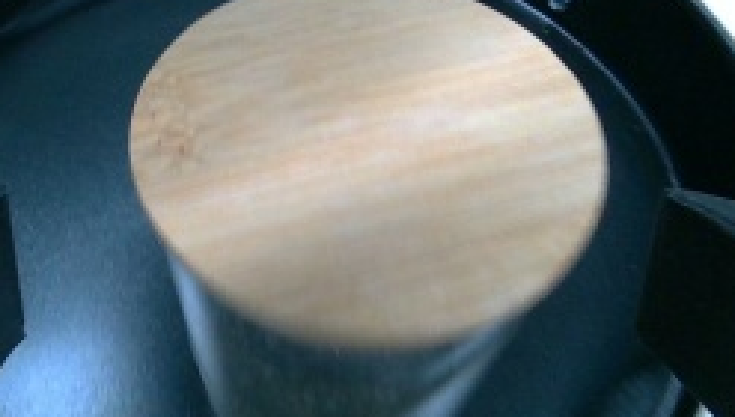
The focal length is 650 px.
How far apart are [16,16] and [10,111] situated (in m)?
0.05

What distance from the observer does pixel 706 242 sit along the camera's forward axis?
0.09m

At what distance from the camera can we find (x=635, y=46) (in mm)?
217

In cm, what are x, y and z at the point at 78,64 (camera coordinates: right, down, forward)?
(-10.3, -5.2, 21.7)

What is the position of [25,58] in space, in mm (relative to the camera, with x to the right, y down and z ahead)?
(-124, -55, 217)

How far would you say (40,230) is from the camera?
0.18 meters

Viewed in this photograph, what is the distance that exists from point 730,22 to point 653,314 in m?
0.20

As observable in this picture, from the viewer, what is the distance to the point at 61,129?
0.20 m

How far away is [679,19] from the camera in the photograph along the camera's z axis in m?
0.20

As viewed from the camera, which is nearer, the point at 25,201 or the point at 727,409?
the point at 727,409

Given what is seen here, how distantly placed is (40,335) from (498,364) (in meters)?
0.12

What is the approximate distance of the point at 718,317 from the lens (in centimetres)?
8.7

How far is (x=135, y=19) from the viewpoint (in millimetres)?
233

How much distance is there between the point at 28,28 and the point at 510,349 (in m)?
0.20

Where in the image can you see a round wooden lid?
(367, 156)

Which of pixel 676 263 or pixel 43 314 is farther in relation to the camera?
pixel 43 314

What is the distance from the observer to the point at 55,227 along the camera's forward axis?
17.9 centimetres

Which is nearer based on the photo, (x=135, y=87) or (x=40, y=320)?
(x=40, y=320)
